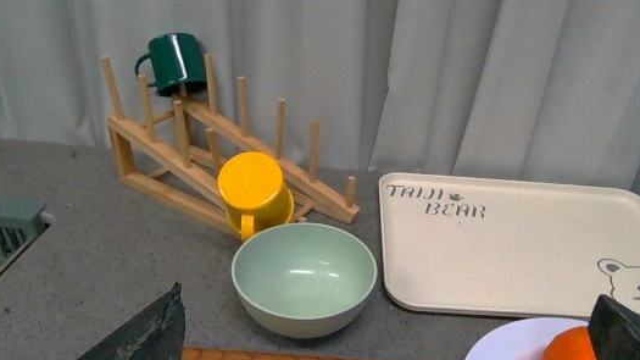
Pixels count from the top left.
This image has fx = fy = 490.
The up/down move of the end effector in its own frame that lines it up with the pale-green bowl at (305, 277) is 24.4 centimetres down.
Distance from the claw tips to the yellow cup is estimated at 40.4 centimetres.
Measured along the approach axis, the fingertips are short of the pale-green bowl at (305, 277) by 33.9 centimetres.
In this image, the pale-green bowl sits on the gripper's left.
